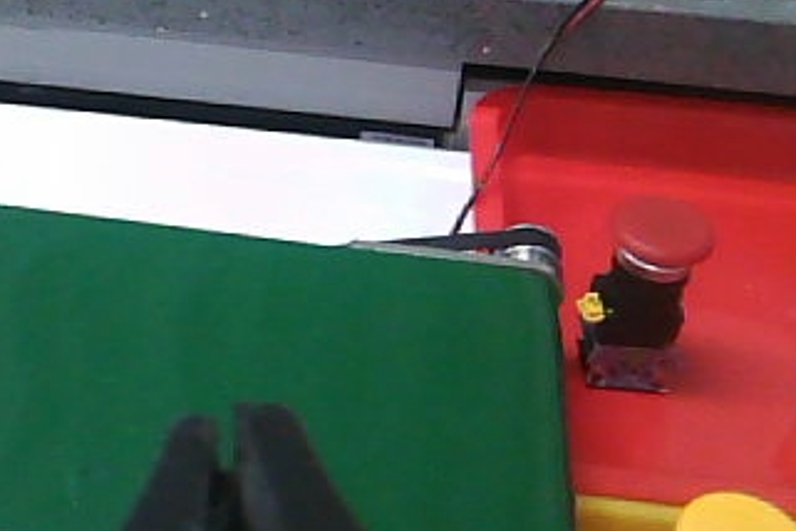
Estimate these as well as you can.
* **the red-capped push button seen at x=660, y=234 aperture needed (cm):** 3.4
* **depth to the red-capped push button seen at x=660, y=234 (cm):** 45.6
